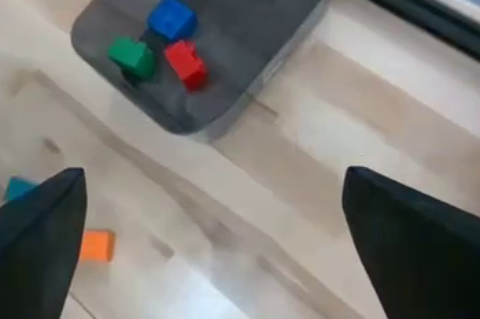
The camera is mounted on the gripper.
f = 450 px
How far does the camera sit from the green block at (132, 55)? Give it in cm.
38.4 cm

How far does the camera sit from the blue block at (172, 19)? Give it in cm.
39.8 cm

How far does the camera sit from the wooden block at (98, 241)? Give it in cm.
37.7 cm

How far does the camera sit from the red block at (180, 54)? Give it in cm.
37.5 cm

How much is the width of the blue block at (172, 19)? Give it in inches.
1.6 in

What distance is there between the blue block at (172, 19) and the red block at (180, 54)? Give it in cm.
4.2 cm

